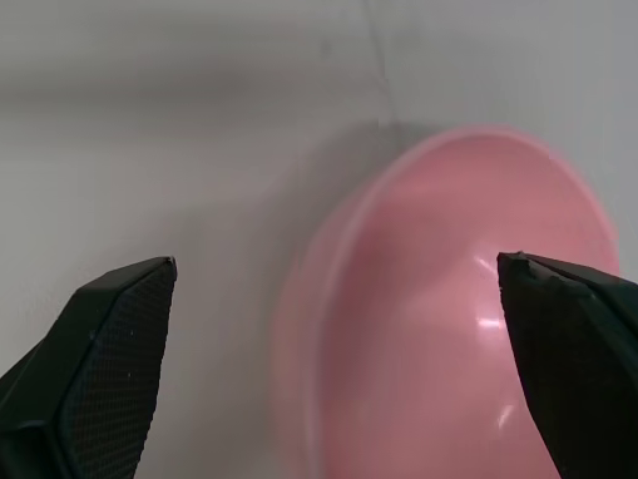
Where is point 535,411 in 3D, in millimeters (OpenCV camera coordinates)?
(38, 30, 88)

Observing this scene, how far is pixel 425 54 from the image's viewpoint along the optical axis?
230 mm

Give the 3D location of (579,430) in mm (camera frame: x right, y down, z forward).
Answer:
(38, 28, 75)

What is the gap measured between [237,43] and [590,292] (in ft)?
0.47

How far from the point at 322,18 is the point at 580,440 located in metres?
0.18

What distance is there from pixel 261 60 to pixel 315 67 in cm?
2.4

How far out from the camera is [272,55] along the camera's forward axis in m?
0.18

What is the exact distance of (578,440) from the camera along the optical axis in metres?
0.07

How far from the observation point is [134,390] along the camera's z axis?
77 mm

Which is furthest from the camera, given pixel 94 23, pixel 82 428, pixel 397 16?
pixel 397 16

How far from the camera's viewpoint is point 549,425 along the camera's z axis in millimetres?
84

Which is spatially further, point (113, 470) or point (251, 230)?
point (251, 230)

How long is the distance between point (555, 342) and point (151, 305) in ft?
0.22

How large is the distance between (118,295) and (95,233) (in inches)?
3.02

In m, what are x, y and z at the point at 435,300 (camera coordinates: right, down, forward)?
(0.041, 0.022, 0.180)

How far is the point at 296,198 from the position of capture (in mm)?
181

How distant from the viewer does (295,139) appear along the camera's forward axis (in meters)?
0.18

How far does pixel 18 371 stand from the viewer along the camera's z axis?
2.42 inches

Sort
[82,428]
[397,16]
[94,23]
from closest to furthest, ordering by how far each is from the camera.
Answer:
1. [82,428]
2. [94,23]
3. [397,16]

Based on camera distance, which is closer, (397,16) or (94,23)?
(94,23)

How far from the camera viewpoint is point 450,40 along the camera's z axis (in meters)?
0.24

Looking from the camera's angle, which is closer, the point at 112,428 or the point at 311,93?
the point at 112,428
